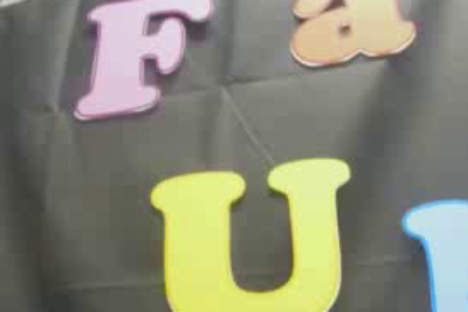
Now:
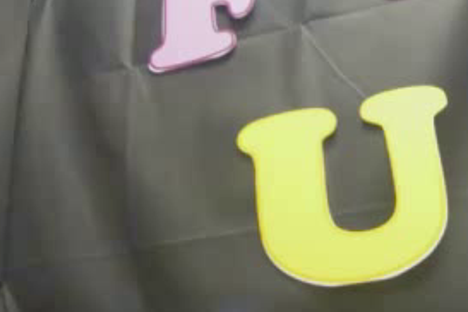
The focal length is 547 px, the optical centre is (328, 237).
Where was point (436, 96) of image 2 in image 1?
[340, 170]
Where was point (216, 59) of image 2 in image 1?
[140, 112]
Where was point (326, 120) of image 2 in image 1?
[235, 185]
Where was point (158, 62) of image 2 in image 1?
[84, 110]
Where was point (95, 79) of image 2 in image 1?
[22, 119]
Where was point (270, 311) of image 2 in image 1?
out of view
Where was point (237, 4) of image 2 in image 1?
[165, 59]
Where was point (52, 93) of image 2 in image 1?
out of view
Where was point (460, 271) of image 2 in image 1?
out of view
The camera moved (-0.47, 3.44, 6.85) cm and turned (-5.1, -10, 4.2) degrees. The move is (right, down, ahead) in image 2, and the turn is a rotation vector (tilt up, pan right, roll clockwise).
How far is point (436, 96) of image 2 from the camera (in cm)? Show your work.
Match in image 1: (340, 170)
Lens distortion: too large to triangulate
Depth: about 90.7 cm
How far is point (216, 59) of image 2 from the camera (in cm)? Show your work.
Match in image 1: (140, 112)
Lens distortion: too large to triangulate
Depth: about 103.3 cm
